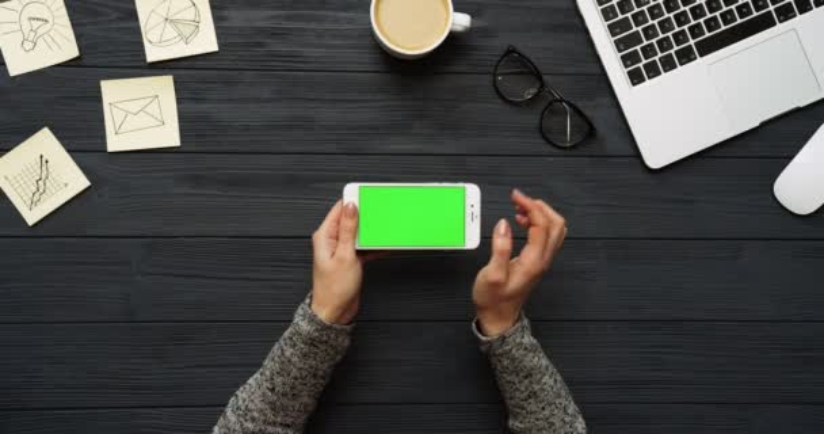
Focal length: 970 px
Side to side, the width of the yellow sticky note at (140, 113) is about 3 inches.
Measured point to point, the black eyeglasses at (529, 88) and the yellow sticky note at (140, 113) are 16 inches apart.
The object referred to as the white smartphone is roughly 5 inches long.
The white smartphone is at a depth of 37 inches.
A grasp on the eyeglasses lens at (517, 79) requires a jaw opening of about 2 inches.
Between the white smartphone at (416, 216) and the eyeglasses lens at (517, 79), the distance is 7 inches.
